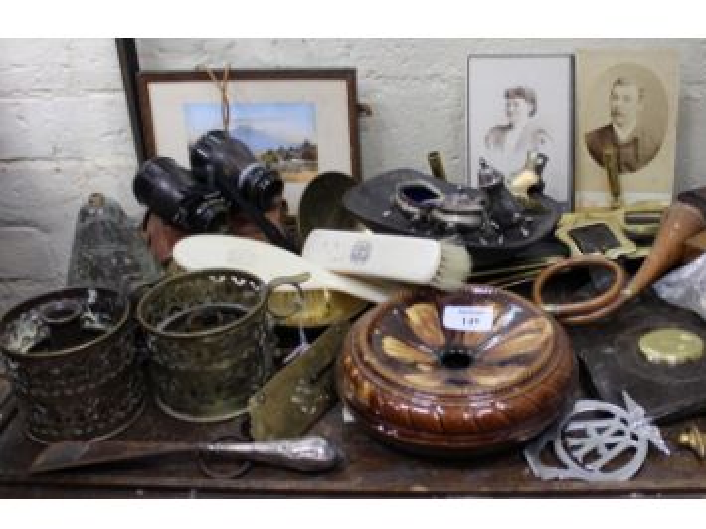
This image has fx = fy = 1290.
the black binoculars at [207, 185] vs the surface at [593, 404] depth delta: 17.7 centimetres
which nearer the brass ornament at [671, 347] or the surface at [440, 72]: the brass ornament at [671, 347]
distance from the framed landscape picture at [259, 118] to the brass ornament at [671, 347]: 48.1 centimetres
